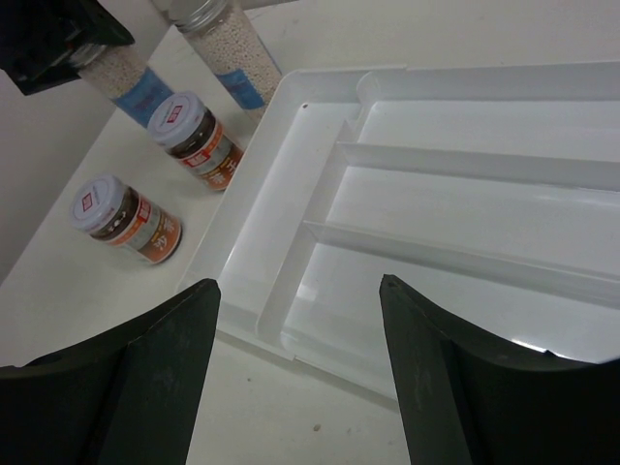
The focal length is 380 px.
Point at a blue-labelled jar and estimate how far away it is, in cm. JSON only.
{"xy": [110, 68], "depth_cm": 36.5}
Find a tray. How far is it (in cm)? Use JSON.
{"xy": [466, 183], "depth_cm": 30.4}
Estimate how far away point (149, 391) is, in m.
0.086
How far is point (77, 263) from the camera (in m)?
0.488
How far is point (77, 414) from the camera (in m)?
0.060
